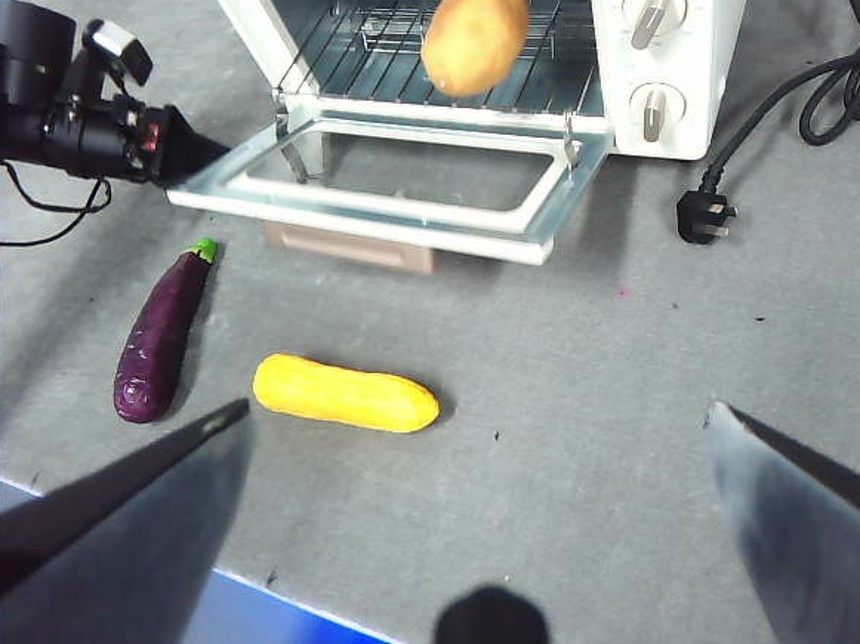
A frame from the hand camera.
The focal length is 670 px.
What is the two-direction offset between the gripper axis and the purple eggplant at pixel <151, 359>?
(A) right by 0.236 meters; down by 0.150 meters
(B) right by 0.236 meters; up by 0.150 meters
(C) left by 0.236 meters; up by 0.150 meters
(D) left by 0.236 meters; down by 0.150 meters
D
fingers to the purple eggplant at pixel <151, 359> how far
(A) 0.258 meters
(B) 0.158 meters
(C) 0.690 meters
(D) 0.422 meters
D
